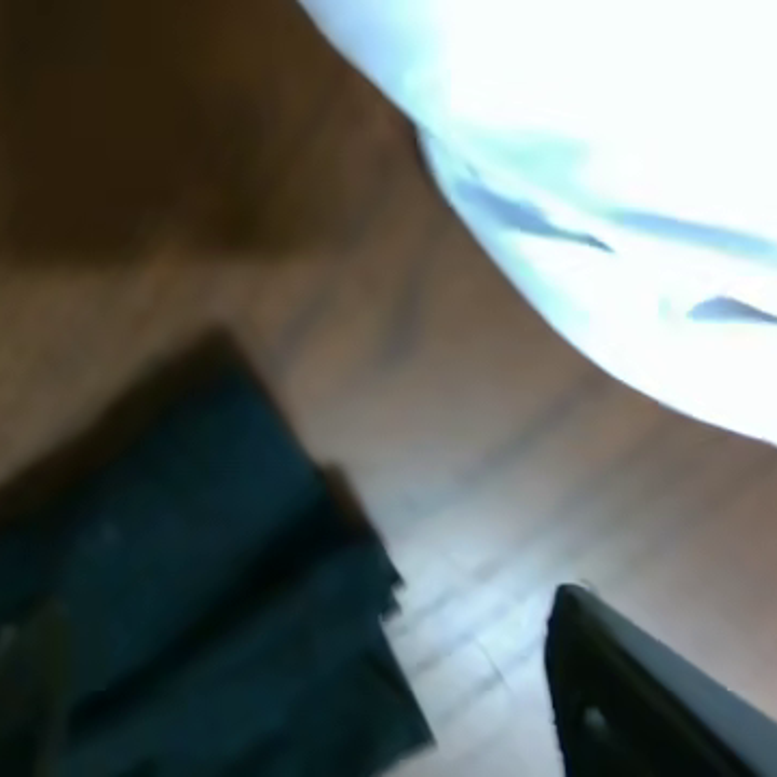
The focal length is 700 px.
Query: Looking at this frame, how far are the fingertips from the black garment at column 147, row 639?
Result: 9.7 centimetres
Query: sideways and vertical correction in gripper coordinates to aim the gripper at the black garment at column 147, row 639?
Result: left by 4.1 centimetres, down by 6.2 centimetres
